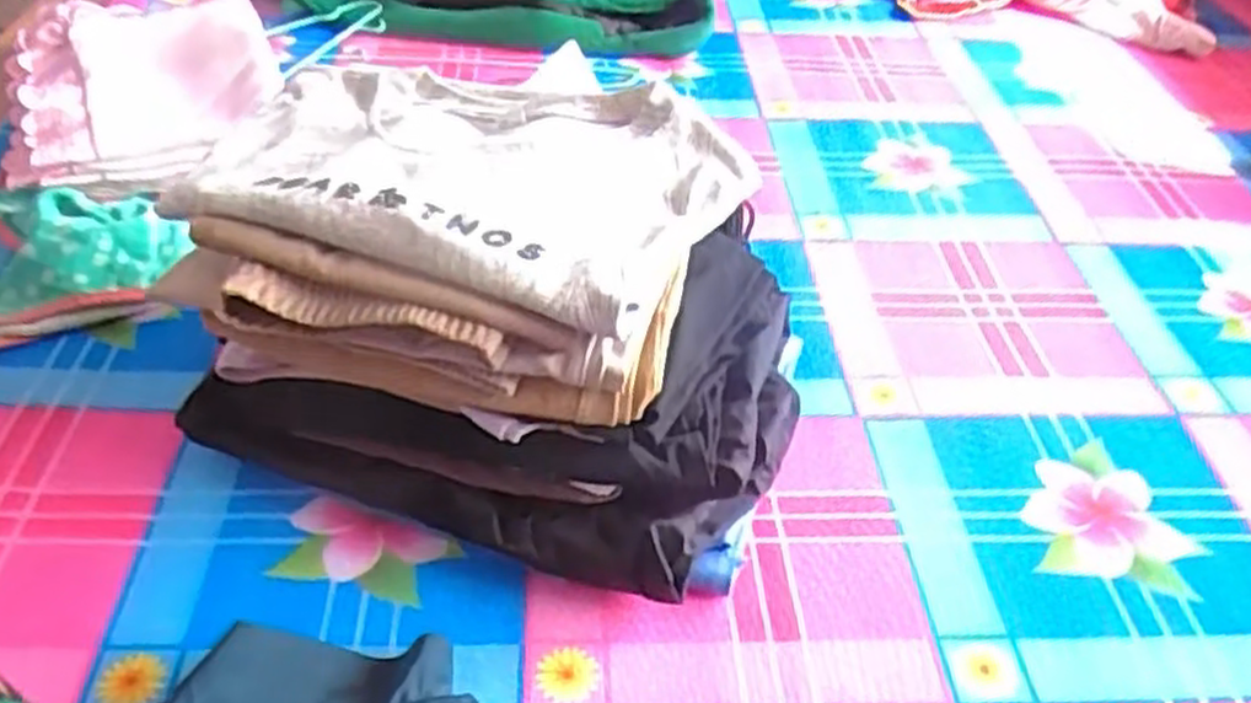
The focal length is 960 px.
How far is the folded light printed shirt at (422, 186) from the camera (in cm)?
58.7
